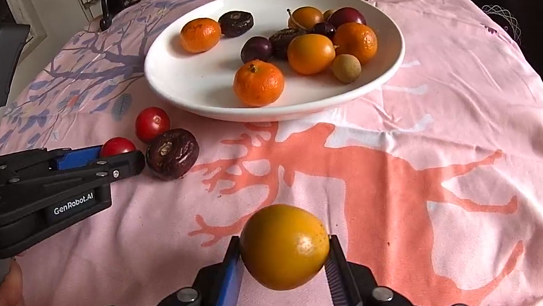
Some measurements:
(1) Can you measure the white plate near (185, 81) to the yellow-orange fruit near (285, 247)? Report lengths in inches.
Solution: About 8.0 in.
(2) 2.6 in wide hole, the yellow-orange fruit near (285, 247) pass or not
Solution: Yes.
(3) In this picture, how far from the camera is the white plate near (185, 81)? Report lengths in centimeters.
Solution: About 23.5 cm.
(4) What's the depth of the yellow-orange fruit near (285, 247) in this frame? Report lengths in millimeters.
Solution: About 98 mm.
